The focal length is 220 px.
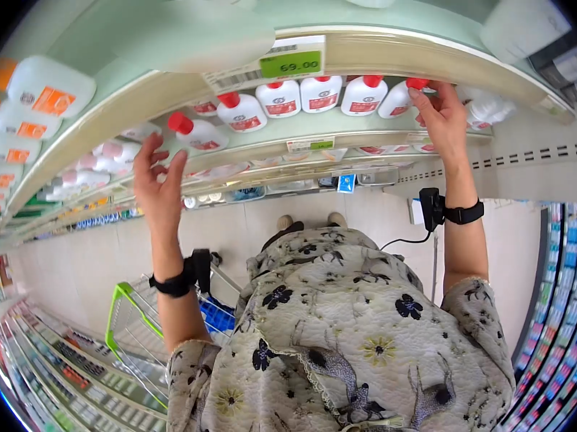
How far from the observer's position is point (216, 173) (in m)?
0.574

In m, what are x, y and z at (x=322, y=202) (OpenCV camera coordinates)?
(0.191, -0.074, 1.225)

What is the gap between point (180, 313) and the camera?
29.0 centimetres

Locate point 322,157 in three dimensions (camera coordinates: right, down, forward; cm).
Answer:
(9.1, -15.8, 58.2)

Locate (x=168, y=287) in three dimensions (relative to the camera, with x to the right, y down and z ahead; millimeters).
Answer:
(-179, 105, 281)

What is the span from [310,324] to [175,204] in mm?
218

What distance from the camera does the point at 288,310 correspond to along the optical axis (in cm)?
20.6

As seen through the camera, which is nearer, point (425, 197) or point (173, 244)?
point (173, 244)

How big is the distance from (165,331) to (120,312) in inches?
23.00

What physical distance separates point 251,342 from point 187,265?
0.178 metres

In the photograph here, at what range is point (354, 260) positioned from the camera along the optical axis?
300mm

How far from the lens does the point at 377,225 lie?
4.226ft

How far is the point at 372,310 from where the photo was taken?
0.647 feet

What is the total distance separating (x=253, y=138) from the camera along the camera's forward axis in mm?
357

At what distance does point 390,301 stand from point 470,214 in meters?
0.196

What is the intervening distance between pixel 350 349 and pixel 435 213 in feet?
0.818

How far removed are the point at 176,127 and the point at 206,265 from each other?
216 millimetres

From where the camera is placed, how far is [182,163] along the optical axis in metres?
0.253

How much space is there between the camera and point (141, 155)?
235 mm
